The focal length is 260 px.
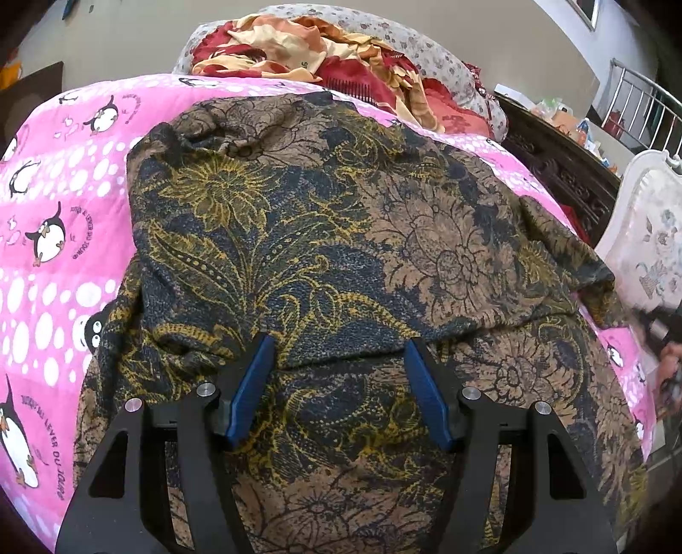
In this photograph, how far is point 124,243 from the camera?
12.1 centimetres

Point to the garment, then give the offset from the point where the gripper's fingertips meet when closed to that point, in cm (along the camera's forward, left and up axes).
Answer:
[341, 256], offset (1.8, -0.3, 4.8)

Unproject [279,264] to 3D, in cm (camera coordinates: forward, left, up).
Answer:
(14.0, 3.1, 0.8)

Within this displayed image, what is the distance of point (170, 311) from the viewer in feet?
0.311

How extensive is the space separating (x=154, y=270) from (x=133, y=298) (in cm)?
1.7

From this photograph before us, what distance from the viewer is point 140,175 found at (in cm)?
12.0

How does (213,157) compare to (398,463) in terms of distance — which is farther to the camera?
(213,157)

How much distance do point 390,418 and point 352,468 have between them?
0.026 m

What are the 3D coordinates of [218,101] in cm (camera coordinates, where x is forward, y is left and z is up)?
(17.3, 10.3, 15.4)

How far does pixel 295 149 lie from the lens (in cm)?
19.2

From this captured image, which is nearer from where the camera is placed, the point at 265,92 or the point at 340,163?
the point at 340,163

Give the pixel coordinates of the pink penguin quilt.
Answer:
[56,205]

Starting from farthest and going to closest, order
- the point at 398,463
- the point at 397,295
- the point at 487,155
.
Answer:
the point at 487,155 > the point at 397,295 > the point at 398,463

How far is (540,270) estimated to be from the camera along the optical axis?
221mm

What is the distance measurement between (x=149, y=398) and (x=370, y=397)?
9.3 centimetres

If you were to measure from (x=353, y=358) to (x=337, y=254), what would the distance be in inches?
2.47

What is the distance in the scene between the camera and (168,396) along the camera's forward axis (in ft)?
0.276

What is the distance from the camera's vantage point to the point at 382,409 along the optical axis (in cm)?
9.5

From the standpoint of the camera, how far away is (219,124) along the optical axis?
0.558 ft
